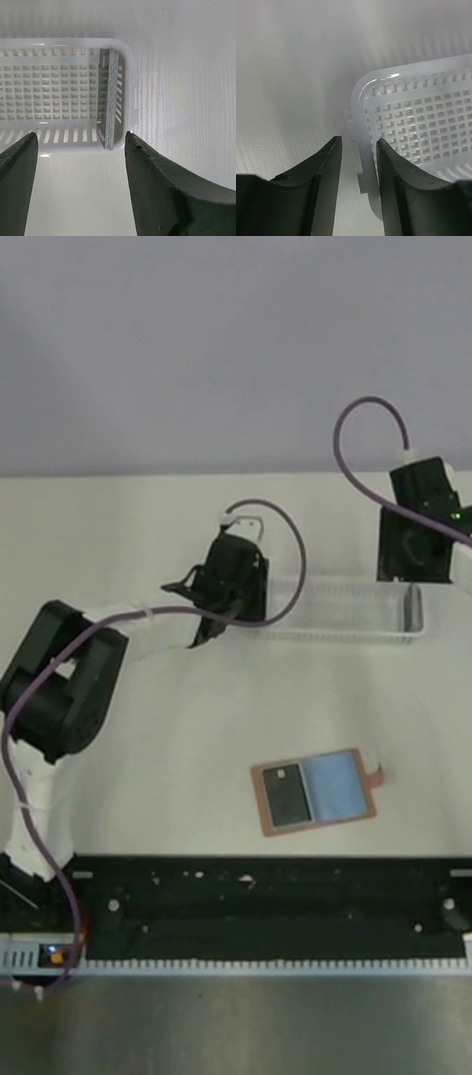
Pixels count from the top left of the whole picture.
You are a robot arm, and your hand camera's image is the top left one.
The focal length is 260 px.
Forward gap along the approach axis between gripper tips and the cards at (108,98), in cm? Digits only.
9.9
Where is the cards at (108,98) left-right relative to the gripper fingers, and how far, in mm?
right: 27
